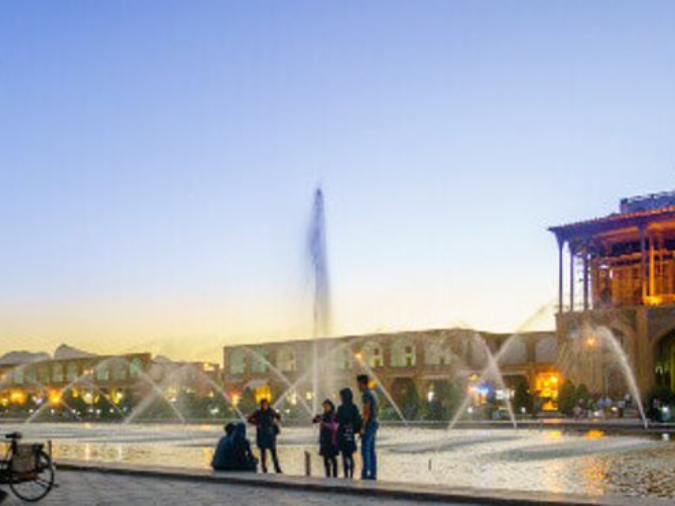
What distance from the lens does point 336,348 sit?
2714 inches

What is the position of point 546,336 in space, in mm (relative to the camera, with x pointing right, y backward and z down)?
(14974, -60643, 6006)

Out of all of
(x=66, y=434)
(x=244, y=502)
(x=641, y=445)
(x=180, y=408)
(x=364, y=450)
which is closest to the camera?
(x=244, y=502)

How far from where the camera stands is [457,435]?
95.2 feet

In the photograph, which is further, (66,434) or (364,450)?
(66,434)

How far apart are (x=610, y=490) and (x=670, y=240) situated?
4338 centimetres

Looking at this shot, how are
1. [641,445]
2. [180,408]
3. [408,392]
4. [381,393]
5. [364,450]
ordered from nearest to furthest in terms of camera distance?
[364,450] < [641,445] < [408,392] < [180,408] < [381,393]

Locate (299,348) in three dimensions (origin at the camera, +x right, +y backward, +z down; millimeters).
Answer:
(-3308, -72061, 8261)

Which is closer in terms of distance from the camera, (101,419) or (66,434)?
(66,434)

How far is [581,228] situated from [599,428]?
2002cm

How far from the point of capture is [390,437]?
28802mm

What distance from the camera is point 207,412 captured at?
2008 inches

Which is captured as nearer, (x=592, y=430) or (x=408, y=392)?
(x=592, y=430)

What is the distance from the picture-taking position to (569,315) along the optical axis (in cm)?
4777

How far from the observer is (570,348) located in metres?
47.0

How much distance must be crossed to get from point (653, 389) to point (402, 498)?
31897mm

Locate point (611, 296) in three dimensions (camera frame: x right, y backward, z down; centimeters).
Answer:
(1690, -5231, 272)

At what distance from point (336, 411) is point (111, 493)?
3.76 meters

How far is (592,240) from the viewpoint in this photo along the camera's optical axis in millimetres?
49956

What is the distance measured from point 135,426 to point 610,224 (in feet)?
94.7

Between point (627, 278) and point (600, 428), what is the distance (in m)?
23.2

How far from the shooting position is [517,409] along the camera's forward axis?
1647 inches

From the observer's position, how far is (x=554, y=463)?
17185 millimetres
